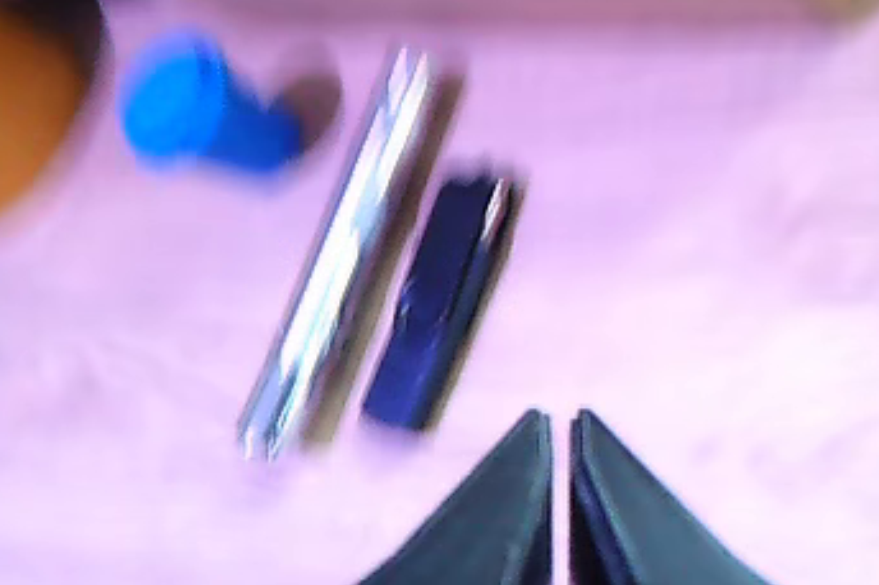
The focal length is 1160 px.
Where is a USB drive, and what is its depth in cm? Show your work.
Location: (458, 254)
Edge pixels: (392, 424), (489, 173)
Span in pixels = sqrt((489 - 392)**2 + (424 - 173)**2) = 269 px
True span ~ 6.6 cm
Depth = focal length * true span / span in pixels = 1160 * 6.6 / 269 = 28.5 cm
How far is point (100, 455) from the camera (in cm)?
34.9
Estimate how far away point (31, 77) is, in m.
0.40
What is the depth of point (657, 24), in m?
0.28
